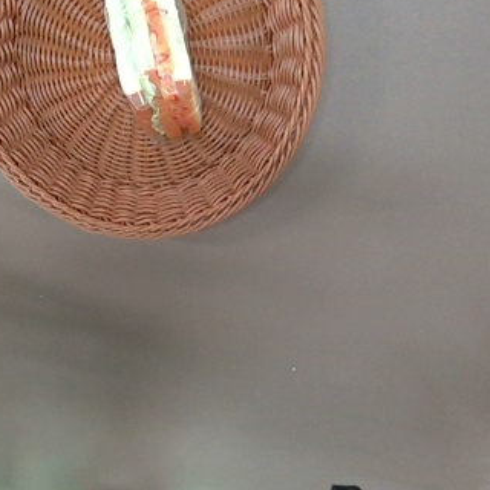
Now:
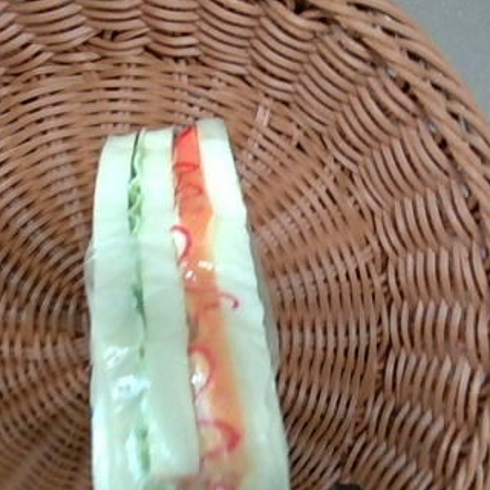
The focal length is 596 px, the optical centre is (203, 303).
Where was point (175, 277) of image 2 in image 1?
[139, 8]
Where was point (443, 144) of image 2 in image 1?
out of view
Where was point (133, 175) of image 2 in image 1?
out of view
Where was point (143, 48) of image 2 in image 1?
out of view
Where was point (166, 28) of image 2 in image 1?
out of view
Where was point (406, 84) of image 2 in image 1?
out of view
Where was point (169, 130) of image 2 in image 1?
out of view
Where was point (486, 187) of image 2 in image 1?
out of view
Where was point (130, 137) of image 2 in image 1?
out of view
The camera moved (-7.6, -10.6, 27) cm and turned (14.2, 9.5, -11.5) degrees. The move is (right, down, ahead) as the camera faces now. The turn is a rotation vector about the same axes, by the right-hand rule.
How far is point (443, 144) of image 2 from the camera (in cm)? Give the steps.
In image 1: out of view, so can't triangulate
Depth ≈ 20.2 cm
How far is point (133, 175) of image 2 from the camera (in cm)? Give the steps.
In image 1: out of view, so can't triangulate
Depth ≈ 20.4 cm
